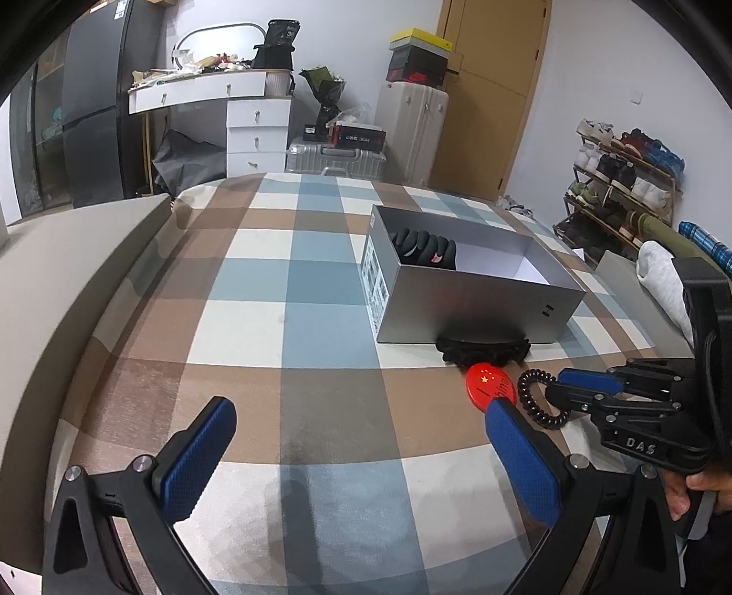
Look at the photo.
**Question:** At which pixel can you see an open grey box, and how far away, in m?
**Answer:** (470, 302), 0.192 m

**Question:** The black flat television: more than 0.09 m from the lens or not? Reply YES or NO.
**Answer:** There isn't a black flat television in this view.

**Question:** Where in the image do you see the checked bedspread, and how far from the camera (in m)?
**Answer:** (245, 335), 0.188 m

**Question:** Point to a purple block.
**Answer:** I can't tell, because I don't see any purple block.

